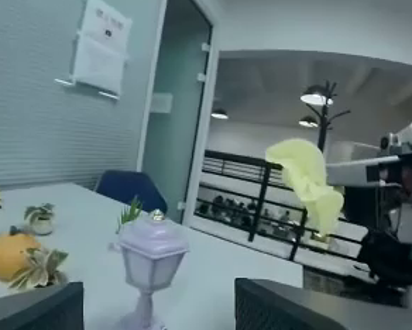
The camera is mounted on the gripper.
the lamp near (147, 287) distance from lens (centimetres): 19.6
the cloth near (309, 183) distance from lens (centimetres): 25.3
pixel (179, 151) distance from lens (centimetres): 228.6
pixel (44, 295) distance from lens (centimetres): 5.6
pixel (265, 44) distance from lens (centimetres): 213.3
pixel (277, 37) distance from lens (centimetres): 209.0
